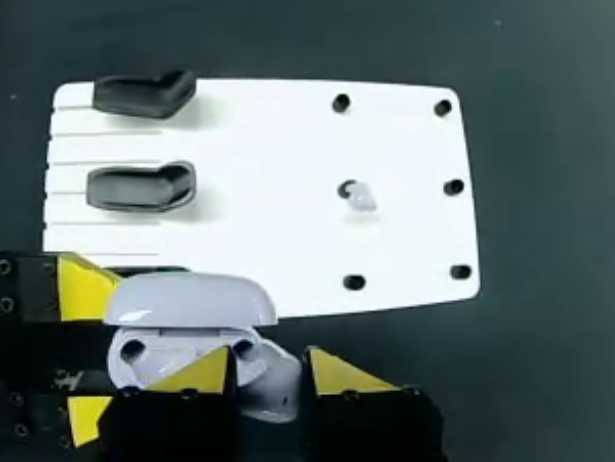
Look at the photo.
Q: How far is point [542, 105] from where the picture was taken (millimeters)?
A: roughly 342 mm
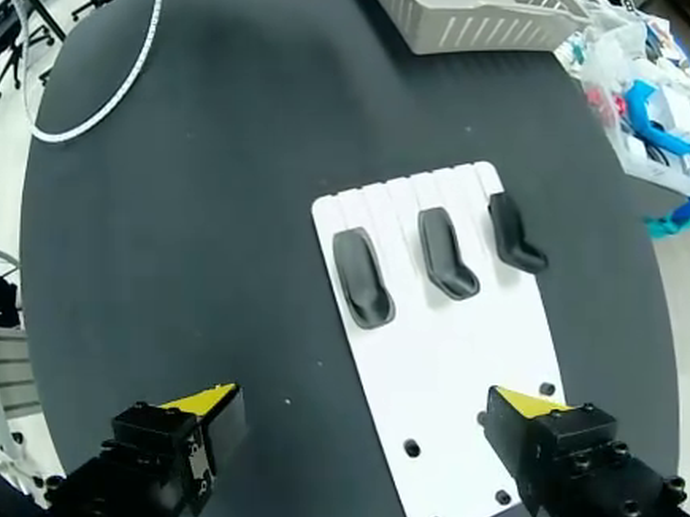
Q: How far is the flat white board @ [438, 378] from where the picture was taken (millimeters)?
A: roughly 229 mm
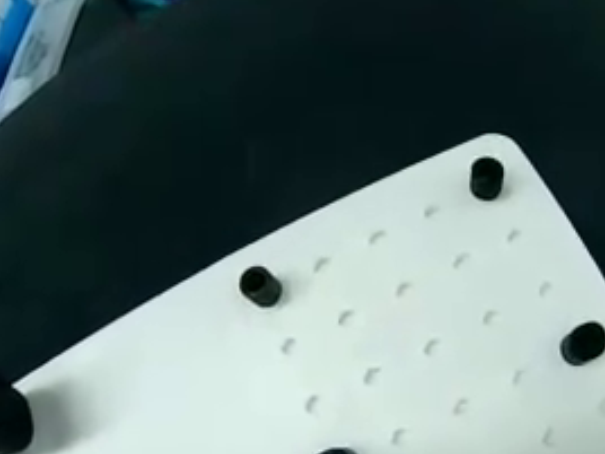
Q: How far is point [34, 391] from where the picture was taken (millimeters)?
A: roughly 168 mm
